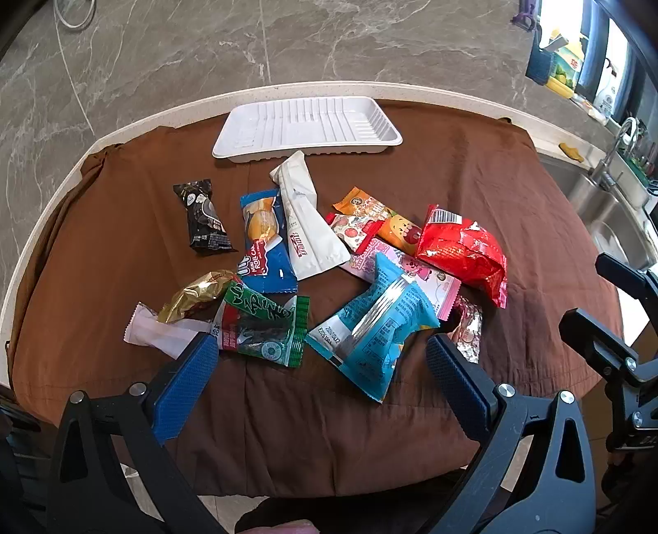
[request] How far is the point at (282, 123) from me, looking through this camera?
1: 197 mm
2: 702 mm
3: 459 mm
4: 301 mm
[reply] 3
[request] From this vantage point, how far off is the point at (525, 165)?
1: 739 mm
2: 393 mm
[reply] 2
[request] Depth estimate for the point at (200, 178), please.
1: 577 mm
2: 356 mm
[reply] 2
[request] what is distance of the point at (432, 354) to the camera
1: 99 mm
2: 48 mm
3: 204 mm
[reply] 1
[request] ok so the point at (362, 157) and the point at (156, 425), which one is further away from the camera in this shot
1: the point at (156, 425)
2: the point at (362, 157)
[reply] 2
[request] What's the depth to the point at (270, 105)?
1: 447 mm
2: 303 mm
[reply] 1
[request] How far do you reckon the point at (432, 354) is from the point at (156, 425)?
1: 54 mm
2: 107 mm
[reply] 2
